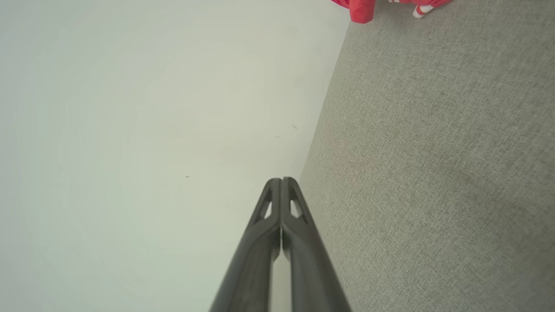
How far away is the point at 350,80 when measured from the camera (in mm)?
346

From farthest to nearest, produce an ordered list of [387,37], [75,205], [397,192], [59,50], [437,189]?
[75,205]
[59,50]
[387,37]
[397,192]
[437,189]

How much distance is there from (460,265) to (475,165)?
0.190 ft

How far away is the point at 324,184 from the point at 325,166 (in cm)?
2.9

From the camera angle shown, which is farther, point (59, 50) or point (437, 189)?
point (59, 50)

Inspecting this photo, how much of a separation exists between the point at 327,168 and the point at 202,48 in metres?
0.36

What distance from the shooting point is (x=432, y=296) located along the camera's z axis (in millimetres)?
145

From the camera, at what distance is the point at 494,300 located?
11.3 centimetres

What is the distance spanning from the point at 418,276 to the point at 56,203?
2.391 ft

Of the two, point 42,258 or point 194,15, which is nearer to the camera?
point 194,15

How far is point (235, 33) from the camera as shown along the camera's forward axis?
538mm

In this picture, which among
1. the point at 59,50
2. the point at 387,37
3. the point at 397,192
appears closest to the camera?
the point at 397,192

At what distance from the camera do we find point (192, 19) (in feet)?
1.70

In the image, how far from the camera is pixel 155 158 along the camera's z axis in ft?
1.87

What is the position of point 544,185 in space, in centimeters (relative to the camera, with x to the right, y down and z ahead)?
(12.1, 1.3, 10.5)

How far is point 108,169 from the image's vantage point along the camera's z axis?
56.4 centimetres

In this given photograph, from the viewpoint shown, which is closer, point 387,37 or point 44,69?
point 387,37

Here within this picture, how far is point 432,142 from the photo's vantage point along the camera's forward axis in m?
0.17

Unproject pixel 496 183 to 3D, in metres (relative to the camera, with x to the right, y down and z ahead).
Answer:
(0.115, 0.014, 0.125)

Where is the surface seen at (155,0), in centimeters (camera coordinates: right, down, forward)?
(-22.1, -28.2, 49.3)

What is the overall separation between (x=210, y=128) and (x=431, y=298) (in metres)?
0.51

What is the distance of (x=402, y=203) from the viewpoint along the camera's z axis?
187 mm

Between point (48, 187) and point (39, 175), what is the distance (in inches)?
1.16
